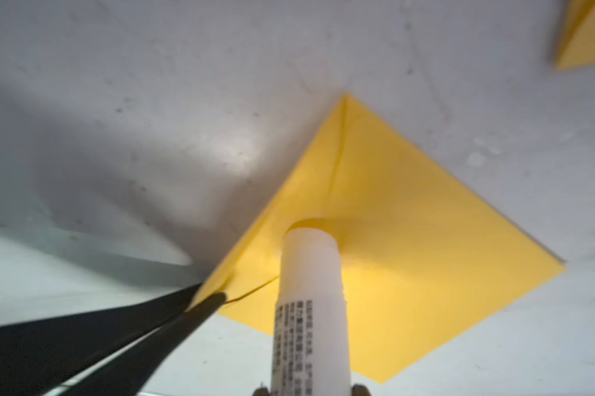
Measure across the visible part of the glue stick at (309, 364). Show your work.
True span ≈ 2.3 cm
Edge pixels: (271, 364), (349, 364)
Apparent span = 349 - 271 = 78 px
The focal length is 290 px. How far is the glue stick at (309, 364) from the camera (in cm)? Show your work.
Depth = focal length × true span / apparent span = 290 × 2.3 / 78 = 8.6 cm
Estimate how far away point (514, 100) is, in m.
0.080
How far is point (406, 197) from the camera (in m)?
0.100
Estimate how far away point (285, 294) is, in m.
0.096
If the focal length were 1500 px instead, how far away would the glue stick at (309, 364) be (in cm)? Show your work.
Depth = focal length × true span / apparent span = 1500 × 2.3 / 78 = 44.2 cm
